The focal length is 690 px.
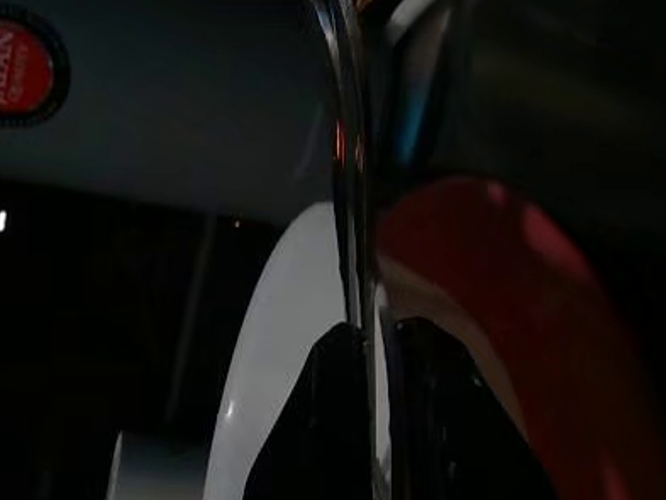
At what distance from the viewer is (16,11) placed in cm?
26.6

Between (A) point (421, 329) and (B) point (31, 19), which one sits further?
(B) point (31, 19)

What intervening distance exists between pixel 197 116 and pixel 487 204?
16.9cm

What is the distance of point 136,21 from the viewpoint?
0.921 feet

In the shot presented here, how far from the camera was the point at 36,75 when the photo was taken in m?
0.273

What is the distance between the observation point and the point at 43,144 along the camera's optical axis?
0.287m

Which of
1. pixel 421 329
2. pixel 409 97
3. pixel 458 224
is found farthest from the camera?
pixel 409 97

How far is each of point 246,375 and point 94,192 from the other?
132 millimetres

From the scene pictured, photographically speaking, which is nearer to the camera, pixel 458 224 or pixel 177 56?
pixel 458 224

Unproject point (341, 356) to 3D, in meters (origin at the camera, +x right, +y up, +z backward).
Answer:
(0.001, -0.014, -0.091)

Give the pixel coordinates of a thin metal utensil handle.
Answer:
(349, 158)

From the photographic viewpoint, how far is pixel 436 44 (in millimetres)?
340

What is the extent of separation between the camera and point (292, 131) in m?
0.307

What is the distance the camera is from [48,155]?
291mm

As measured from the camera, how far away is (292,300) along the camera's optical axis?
0.752 ft

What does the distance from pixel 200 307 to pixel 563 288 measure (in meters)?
0.375

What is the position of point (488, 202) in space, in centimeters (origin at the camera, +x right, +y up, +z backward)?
(3.7, 1.1, -16.2)

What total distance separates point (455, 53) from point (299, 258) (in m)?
0.160
